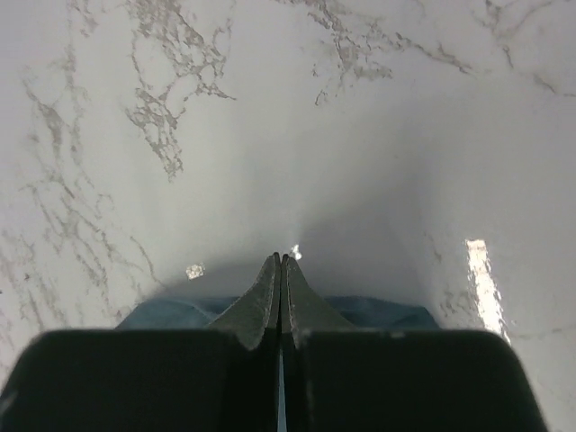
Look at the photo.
pixel (x=29, y=136) range from camera ... 22 cm.
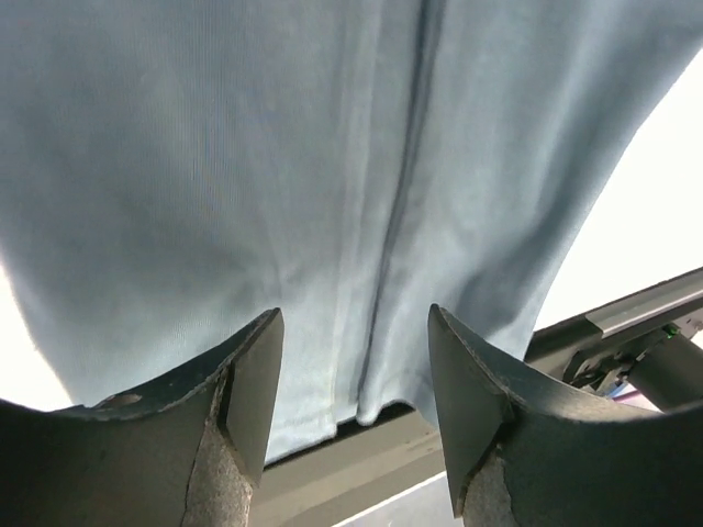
pixel (x=300, y=286) range from camera ... 17 cm.
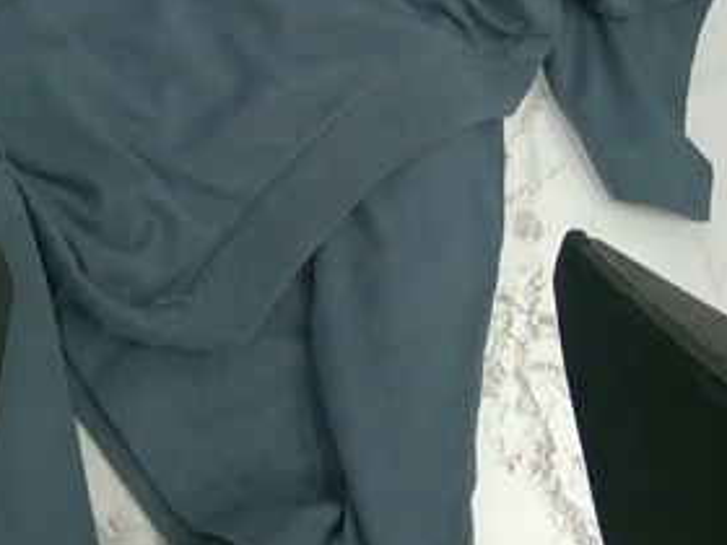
pixel (x=481, y=338) range from camera ... 40 cm.
